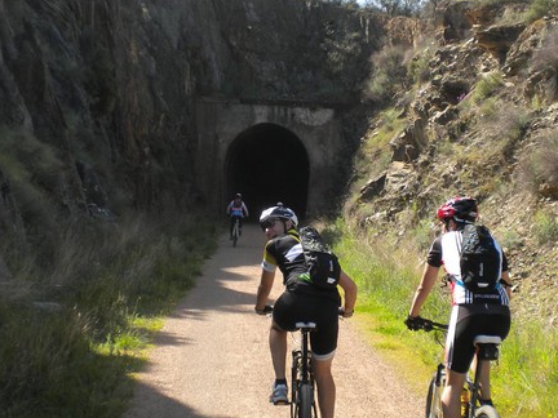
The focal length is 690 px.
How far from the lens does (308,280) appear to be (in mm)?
4483

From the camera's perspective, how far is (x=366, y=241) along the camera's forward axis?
53.3 ft

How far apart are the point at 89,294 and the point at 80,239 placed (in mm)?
3397

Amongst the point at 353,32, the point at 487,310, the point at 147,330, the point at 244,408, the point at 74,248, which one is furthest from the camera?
the point at 353,32

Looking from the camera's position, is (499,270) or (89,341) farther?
(89,341)

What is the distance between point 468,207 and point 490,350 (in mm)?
954

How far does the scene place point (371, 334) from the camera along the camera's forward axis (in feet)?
29.9

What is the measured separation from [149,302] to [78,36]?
12.1 m

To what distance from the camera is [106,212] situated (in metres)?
16.5

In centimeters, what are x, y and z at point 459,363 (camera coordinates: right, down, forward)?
(110, 94, 417)

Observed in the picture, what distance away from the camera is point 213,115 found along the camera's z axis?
28.8 meters

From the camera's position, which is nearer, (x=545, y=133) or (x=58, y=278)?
(x=58, y=278)

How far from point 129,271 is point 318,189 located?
58.3 feet

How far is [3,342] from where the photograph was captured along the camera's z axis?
5719 mm

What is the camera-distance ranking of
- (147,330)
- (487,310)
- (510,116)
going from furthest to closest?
(510,116), (147,330), (487,310)

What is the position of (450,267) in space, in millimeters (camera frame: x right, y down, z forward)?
(1085, 372, 4321)

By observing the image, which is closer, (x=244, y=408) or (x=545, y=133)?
(x=244, y=408)

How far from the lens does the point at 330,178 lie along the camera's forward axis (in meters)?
28.5

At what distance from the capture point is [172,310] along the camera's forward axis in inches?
407

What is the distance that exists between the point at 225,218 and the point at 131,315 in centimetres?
1951

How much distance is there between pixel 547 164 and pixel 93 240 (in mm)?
8096

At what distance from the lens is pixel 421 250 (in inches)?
521

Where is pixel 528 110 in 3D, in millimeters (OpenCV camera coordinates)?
(4968, -1964, 13413)
